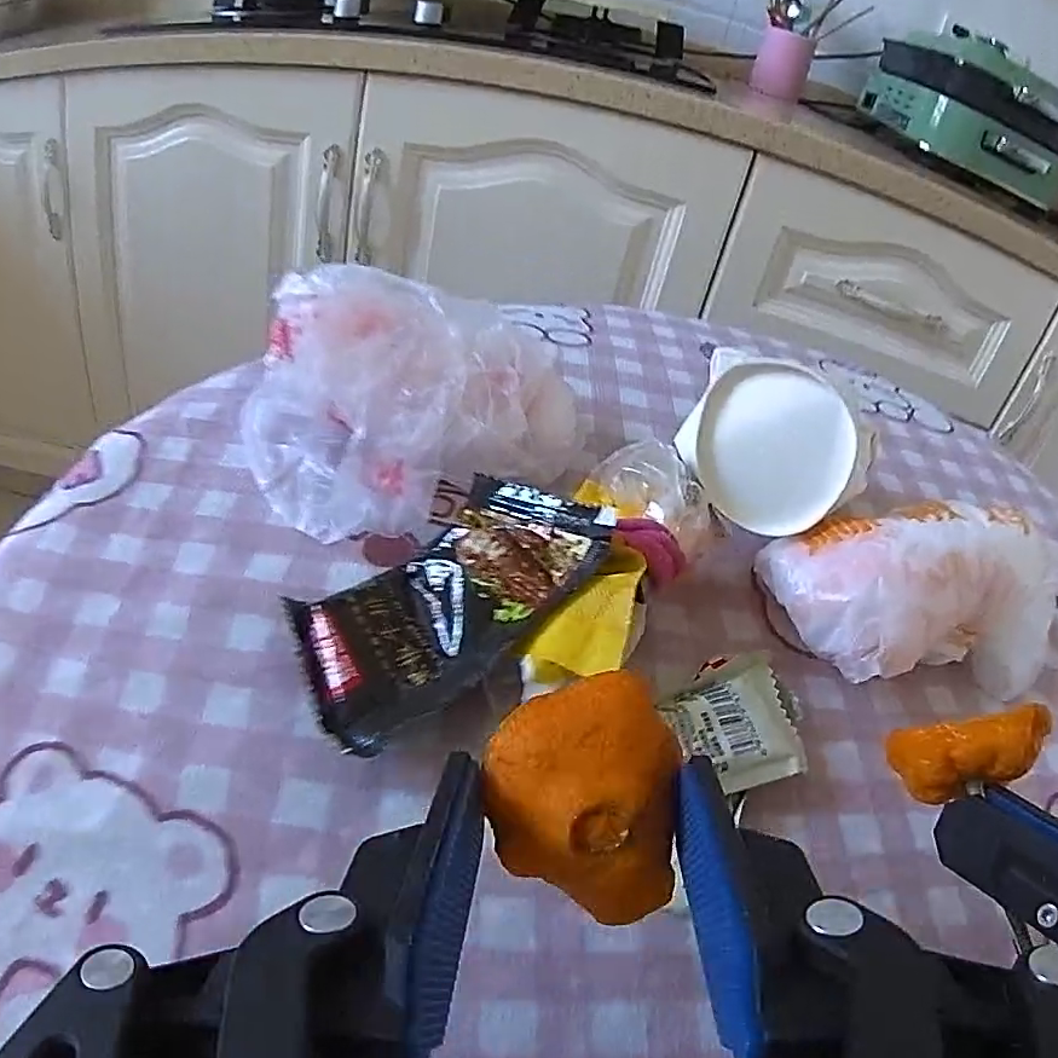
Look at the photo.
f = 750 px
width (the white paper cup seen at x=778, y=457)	5.3 cm.
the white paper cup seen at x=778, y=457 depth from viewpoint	22.1 cm.
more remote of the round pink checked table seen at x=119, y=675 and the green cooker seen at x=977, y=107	The green cooker.
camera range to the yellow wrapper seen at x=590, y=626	18.0 cm.
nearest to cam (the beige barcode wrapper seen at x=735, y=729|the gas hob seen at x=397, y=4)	The beige barcode wrapper.
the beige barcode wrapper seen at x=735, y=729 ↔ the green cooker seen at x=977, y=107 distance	90.5 cm.
